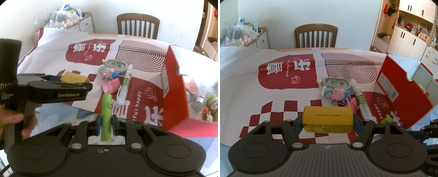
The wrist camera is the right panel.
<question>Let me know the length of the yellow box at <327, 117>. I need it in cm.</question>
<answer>6.6 centimeters</answer>
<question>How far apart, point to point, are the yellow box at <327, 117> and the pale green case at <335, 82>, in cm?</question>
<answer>17.1 centimeters</answer>
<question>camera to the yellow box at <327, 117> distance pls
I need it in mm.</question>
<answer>130 millimeters</answer>
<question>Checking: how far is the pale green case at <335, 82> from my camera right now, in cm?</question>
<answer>28.9 centimeters</answer>
